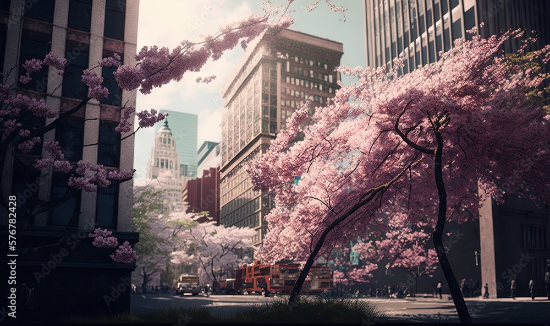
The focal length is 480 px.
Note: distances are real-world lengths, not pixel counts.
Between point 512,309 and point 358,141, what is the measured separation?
1086cm

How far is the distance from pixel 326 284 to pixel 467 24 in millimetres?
40143

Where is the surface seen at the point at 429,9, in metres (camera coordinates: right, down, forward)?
(23.25, -23.01, 72.75)

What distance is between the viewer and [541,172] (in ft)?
67.3

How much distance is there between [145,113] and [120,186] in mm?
9489

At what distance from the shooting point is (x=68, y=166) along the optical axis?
1475 centimetres

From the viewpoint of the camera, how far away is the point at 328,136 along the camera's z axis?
79.3 ft

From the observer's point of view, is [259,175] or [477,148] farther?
[259,175]

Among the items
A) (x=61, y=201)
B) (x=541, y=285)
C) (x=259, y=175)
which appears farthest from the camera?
(x=541, y=285)

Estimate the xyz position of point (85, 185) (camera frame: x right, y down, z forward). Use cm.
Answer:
(-569, 67, 1455)

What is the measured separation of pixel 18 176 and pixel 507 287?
40.9 metres

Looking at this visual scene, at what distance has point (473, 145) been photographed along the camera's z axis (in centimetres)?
2025

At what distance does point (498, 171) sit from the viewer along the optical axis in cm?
2155

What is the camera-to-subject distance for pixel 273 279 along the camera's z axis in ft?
152

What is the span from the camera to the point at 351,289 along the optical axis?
2749 inches

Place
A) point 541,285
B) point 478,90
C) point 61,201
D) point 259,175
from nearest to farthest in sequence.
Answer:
point 61,201
point 478,90
point 259,175
point 541,285

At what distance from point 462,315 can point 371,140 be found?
361 inches

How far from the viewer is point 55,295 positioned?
21000 mm

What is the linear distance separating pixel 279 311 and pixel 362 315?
101 inches

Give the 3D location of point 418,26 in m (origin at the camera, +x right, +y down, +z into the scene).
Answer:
(22.31, -21.20, 75.12)

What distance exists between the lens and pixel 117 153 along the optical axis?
2422cm

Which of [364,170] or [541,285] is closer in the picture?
[364,170]

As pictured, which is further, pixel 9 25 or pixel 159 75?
pixel 9 25
